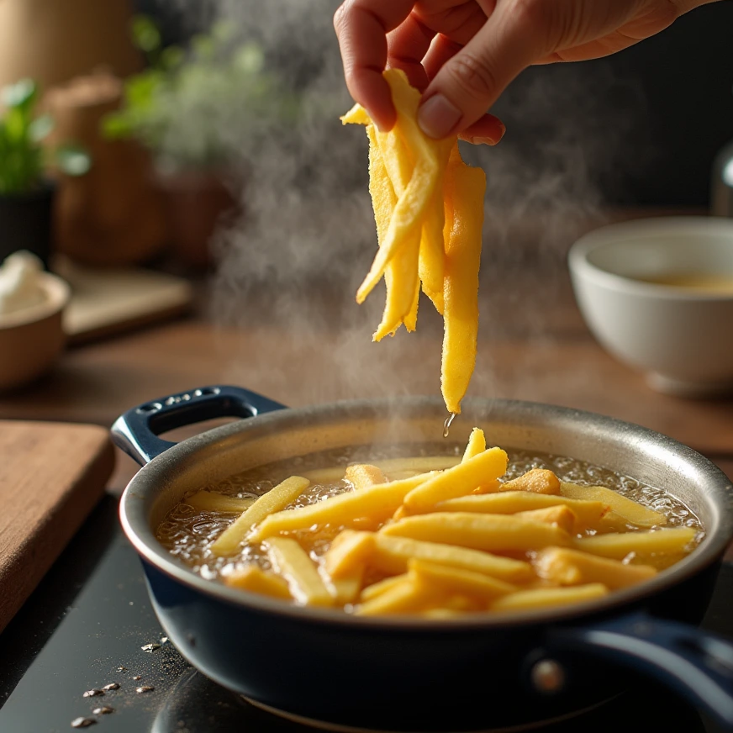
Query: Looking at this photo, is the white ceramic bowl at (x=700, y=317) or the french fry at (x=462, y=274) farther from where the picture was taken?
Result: Farther: the white ceramic bowl
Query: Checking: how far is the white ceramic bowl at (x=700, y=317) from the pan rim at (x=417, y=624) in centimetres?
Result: It comes to 38 cm.
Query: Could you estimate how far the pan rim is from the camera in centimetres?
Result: About 61 cm.
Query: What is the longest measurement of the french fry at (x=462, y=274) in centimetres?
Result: 11 cm or so.
